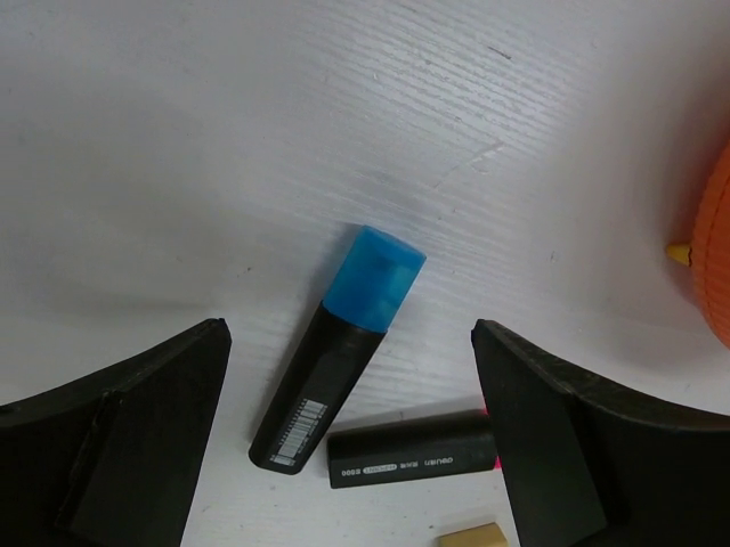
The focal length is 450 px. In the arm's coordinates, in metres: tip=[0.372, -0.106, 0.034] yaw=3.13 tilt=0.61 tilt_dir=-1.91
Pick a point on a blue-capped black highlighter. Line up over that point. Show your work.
Blue-capped black highlighter: pixel (356, 312)
Going straight down, the gripper lands at: (348, 322)
Offset right in the image ≈ 0.003 m
Offset up in the image ≈ 0.004 m
Image right, in the arm's axes = (cos(yaw), sin(yaw)) = (cos(3.13), sin(3.13)) = (-1.000, 0.012)
Image up, in the arm's axes = (-sin(yaw), cos(yaw)) = (-0.012, -1.000)
Move = offset right · image right + offset up · image up = 0.003 · (-1.000, 0.012) + 0.004 · (-0.012, -1.000) = (-0.003, -0.004) m
New position = tip + move = (0.372, -0.106) + (-0.003, -0.004) = (0.369, -0.110) m
Length of the move = √((-0.003)² + (-0.004)²) = 0.005 m
Lined up before moving (within 0.02 m)? 0.005 < 0.02, so yes
